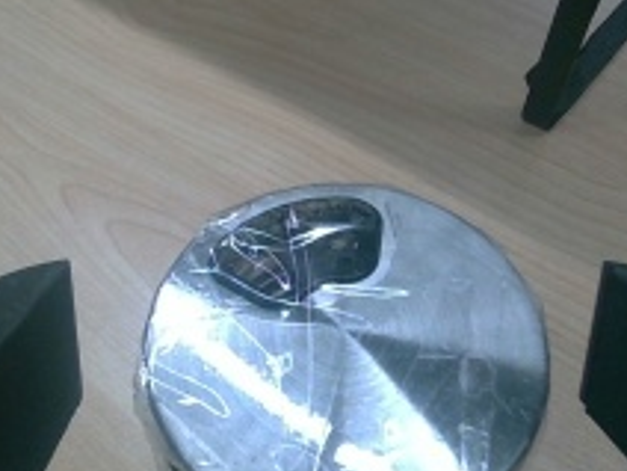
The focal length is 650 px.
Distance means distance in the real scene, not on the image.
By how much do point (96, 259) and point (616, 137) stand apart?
1.002 feet

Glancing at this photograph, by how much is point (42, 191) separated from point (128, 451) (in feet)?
0.56

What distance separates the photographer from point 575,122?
395 mm

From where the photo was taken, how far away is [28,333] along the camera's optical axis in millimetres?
85

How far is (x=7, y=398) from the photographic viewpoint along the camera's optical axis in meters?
0.08

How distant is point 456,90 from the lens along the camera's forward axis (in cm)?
41.8

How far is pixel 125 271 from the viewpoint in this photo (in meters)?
0.33

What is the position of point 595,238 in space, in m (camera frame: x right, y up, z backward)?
(0.145, -0.002, -0.340)

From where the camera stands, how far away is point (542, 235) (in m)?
0.34

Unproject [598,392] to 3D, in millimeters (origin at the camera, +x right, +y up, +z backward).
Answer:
(47, -26, -109)

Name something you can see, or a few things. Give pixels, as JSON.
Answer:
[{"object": "shiny metal lid", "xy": [344, 339]}]

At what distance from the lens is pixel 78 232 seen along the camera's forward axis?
34.9cm

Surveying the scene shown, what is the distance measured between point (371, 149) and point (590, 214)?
124mm

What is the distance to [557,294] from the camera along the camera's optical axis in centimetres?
32.1
